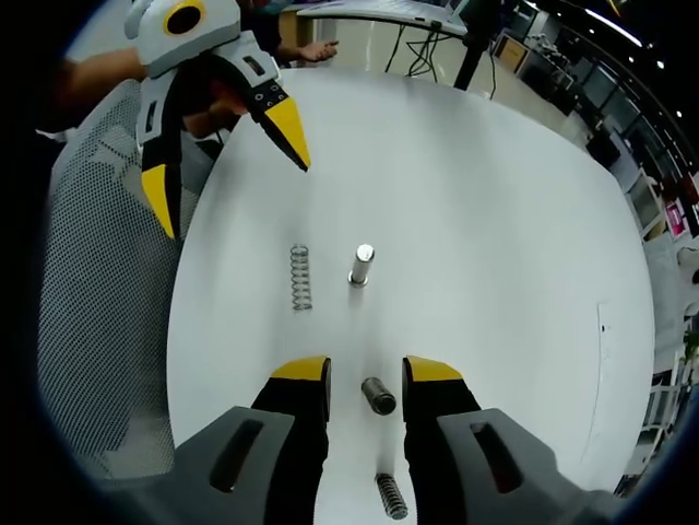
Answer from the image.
Prompt: Need the closer of the point at [300, 79] and the point at [211, 267] to the camera. Answer in a sentence.
Response: Measured from the camera, the closer of the point at [300, 79] and the point at [211, 267] is the point at [211, 267].

Prompt: For this photo, is the point at [446, 292] or the point at [519, 107] closer to the camera? Answer in a sentence.
Response: Depth-wise, of the point at [446, 292] and the point at [519, 107], the nearer is the point at [446, 292].

Prompt: Estimate the camera's range to the point at [405, 246]. Round it. Answer in a sentence.
Response: The camera sees the point at [405, 246] at a depth of 21cm.

Prompt: At what distance from the camera does the point at [392, 170] appear? Round it. Answer in a sentence.
Response: Looking through the camera, the point at [392, 170] is about 24cm away.

Prompt: Estimate the camera's range to the point at [442, 211]. Round it. Answer in a sentence.
Response: From the viewpoint of this photo, the point at [442, 211] is 23cm away.

Prompt: Tell me how far it is between the point at [392, 170] and the point at [442, 211]. Round it. Answer in a sentence.
Response: The Euclidean distance from the point at [392, 170] to the point at [442, 211] measures 7cm.

